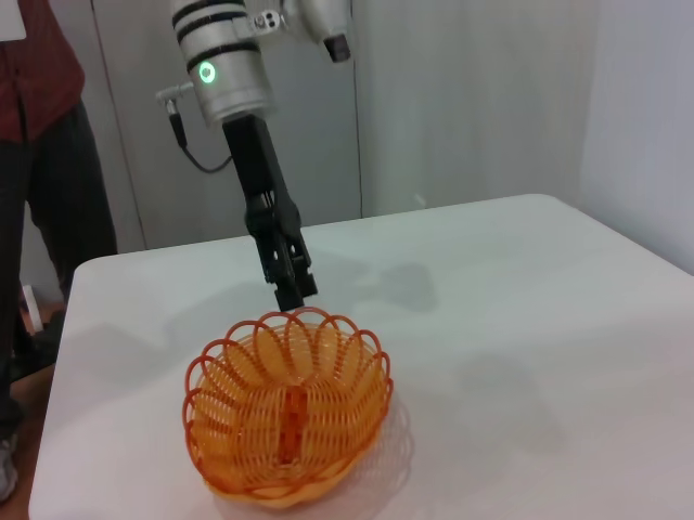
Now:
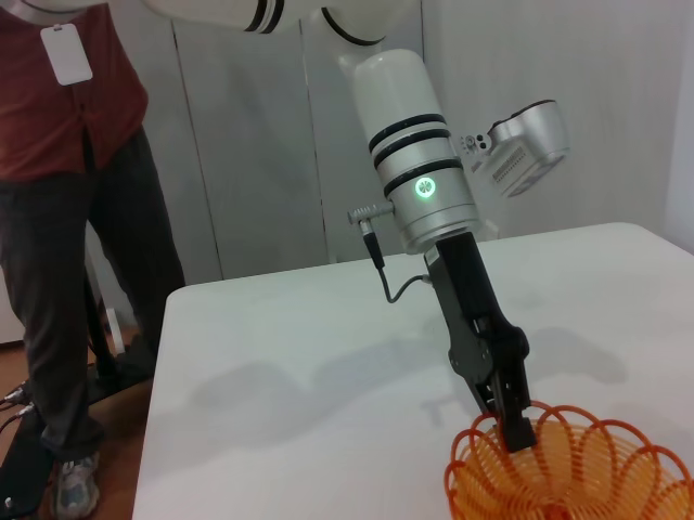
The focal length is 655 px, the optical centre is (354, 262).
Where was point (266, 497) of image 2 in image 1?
[171, 478]
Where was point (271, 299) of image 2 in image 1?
[186, 274]
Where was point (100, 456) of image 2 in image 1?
[18, 438]
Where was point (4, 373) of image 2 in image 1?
out of view
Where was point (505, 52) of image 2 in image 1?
[430, 23]
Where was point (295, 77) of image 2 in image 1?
hidden
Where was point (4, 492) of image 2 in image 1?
out of view
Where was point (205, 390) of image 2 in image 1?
[111, 369]
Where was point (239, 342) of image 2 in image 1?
[150, 319]
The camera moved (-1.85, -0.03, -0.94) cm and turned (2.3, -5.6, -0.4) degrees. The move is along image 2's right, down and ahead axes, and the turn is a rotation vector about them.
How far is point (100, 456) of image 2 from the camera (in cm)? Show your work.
In image 1: (18, 438)
Lens distortion: small
Without the rotation = (18, 438) rotated by (-2.3, 5.6, 0.4) degrees = (91, 456)
Disparity in x = 91 - 100 = -9 px, too small to triangulate
Depth by eye ~ 171.5 cm
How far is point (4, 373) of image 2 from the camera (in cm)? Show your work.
In image 1: out of view, so can't triangulate
Depth by eye ~ 209.4 cm
